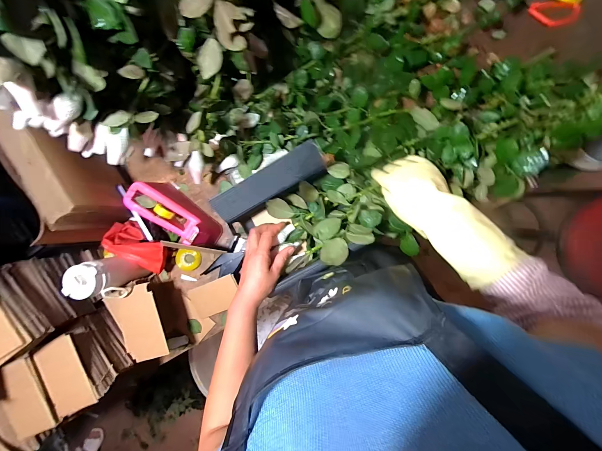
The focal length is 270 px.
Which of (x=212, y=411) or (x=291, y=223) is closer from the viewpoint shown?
(x=212, y=411)

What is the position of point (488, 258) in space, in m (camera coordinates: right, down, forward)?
(0.263, 0.046, 0.377)

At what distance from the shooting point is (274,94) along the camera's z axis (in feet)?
1.962

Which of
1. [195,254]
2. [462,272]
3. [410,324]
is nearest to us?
[410,324]

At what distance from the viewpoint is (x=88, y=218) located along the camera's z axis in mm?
549

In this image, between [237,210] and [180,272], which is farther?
[180,272]

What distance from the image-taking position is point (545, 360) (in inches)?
7.43

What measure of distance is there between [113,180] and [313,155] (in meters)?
0.486

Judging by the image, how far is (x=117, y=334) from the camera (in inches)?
24.03

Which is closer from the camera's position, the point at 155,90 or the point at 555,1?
the point at 155,90

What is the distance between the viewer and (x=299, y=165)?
0.477 meters

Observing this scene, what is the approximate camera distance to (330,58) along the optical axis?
0.587 metres

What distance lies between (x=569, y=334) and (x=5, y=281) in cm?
83.7

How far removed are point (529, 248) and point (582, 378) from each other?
132.3 cm

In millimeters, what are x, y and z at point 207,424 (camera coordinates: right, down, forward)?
(-146, 309, 415)

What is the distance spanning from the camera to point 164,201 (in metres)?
0.623

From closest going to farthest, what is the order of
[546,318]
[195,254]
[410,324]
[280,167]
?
[410,324], [546,318], [280,167], [195,254]

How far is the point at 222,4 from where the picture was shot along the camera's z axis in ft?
1.289

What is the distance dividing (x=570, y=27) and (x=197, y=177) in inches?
35.71

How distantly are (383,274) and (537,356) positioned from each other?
149 millimetres

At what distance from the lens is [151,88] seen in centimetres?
46.8

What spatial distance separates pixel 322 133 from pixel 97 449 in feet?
8.449

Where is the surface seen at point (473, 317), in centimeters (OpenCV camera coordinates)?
(16.0, 8.6, 24.8)
